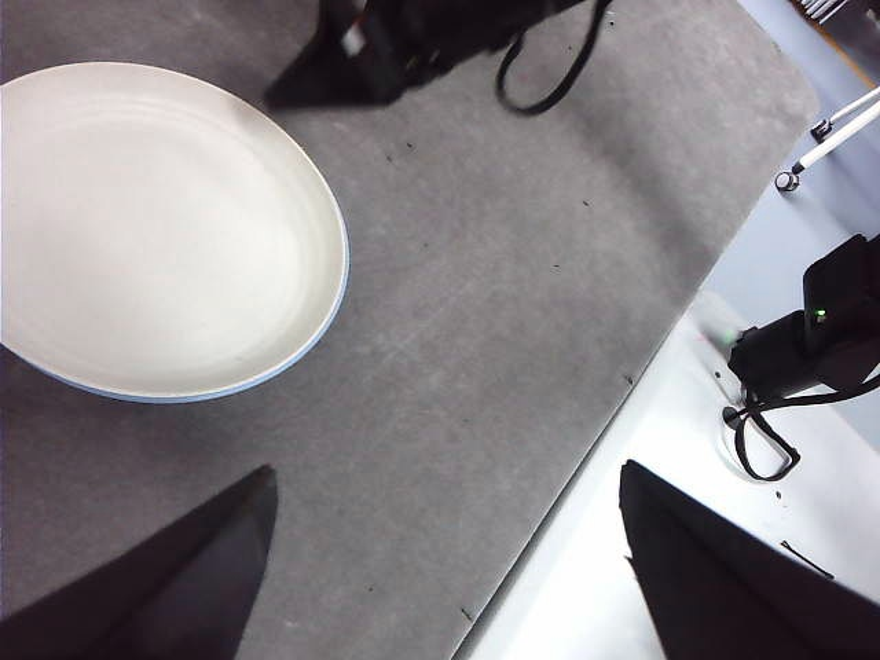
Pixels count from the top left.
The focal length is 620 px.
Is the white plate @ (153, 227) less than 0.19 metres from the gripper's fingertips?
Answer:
Nope.
